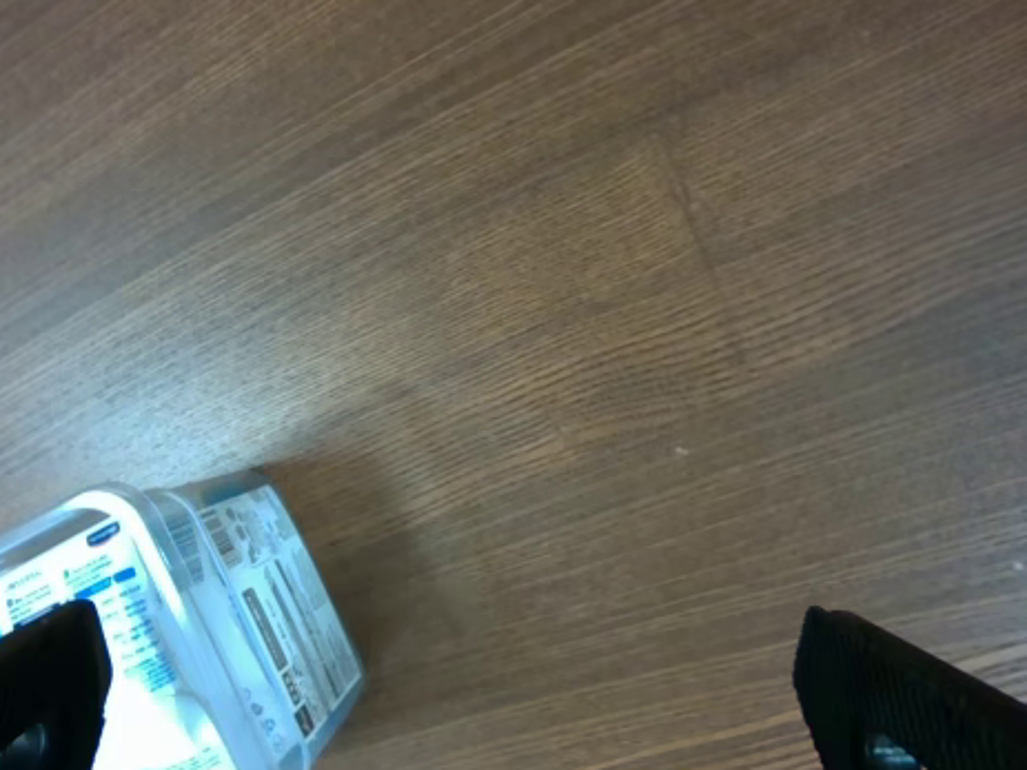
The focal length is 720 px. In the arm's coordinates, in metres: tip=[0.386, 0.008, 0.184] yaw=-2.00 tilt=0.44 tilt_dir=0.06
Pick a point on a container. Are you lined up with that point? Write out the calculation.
Container: pixel (238, 673)
Spot straight below the gripper: (581, 444)
Gap right in the picture ≈ -0.106 m
Gap up in the picture ≈ -0.069 m
Picture right, in the arm's axes = (cos(yaw), sin(yaw)) = (cos(-2.00), sin(-2.00)) = (-0.416, -0.909)
Picture up, in the arm's axes = (-sin(yaw), cos(yaw)) = (0.909, -0.416)
Move = gap right · picture right + gap up · picture up = -0.106 · (-0.416, -0.909) + (-0.069) · (0.909, -0.416) = (-0.019, 0.125) m
Target = tip + move = (0.386, 0.008) + (-0.019, 0.125) = (0.367, 0.133) m
Length of the move = √((-0.019)² + 0.125²) = 0.126 m
Lined up (within 0.02 m)? 0.126 ≥ 0.02, so no
